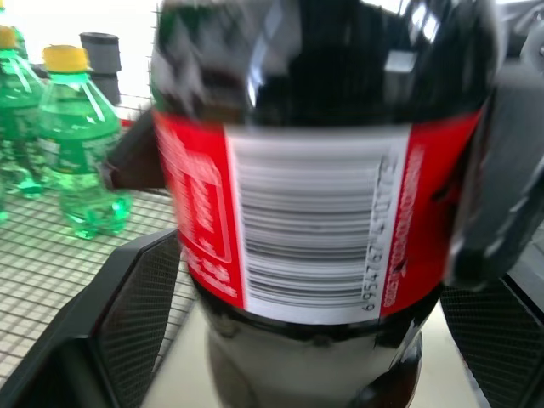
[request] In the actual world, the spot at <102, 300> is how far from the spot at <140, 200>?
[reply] 33.3 centimeters
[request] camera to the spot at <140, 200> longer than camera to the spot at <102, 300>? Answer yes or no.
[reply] yes
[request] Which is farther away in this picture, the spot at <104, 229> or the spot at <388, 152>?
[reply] the spot at <104, 229>
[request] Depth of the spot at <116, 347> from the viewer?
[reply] 5.9 centimeters
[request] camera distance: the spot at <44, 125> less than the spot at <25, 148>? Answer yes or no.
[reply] yes
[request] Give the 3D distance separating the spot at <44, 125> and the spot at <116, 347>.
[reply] 25.1 centimeters
